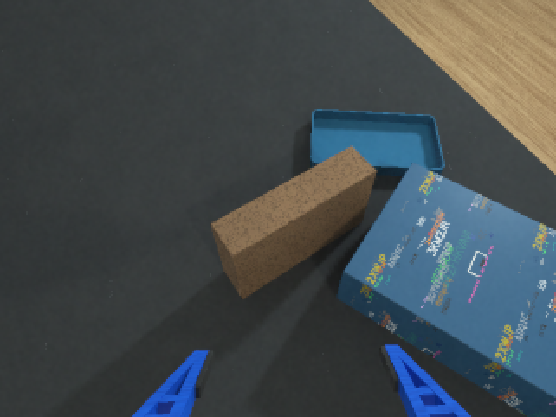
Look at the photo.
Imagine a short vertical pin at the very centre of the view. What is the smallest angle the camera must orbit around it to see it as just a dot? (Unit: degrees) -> 32 degrees
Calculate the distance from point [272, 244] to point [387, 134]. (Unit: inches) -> 11.3 inches
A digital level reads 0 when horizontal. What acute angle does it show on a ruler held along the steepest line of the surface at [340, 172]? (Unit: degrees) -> 0 degrees
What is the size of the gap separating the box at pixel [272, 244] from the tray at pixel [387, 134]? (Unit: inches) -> 1.7 inches
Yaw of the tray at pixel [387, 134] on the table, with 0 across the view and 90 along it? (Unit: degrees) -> 4 degrees
